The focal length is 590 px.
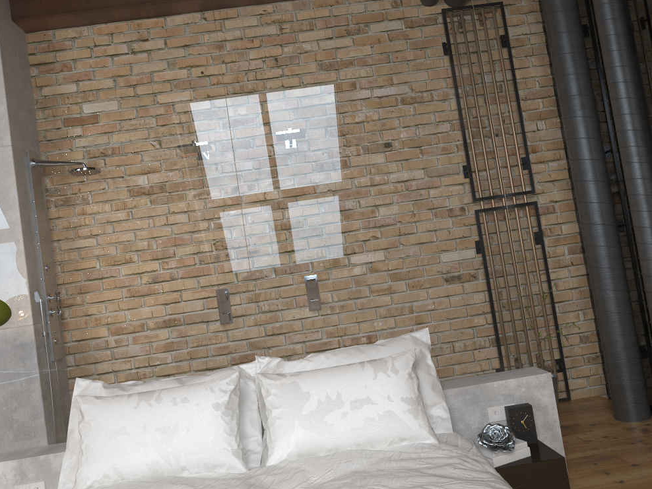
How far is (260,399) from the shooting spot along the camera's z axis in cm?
273

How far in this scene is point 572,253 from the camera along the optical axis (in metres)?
4.23

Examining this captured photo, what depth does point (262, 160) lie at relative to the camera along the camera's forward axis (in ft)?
10.2

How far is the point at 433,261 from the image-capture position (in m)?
3.11

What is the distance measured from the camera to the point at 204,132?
3097 mm

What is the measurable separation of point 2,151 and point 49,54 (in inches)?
22.2

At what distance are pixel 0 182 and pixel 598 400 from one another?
13.0ft

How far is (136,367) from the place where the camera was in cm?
301

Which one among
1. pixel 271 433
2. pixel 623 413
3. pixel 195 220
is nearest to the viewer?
pixel 271 433

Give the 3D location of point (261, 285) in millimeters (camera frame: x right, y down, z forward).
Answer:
(-337, 214, 3062)

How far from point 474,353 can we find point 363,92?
4.97 feet

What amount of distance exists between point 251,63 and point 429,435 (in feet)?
6.78

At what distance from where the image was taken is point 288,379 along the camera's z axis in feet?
8.39

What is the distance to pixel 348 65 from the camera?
3.16m

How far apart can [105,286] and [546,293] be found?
9.52 ft

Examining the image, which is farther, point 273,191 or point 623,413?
point 623,413

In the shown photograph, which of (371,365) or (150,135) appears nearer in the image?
(371,365)

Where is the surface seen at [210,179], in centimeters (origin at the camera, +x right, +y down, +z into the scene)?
(-61, -34, 308)

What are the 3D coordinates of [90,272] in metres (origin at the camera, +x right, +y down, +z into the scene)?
(-1.22, 0.15, 3.03)

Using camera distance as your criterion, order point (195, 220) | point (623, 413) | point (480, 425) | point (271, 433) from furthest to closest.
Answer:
point (623, 413) > point (195, 220) > point (480, 425) > point (271, 433)

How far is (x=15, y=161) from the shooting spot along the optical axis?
3.04m

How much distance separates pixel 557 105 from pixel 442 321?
7.03 ft
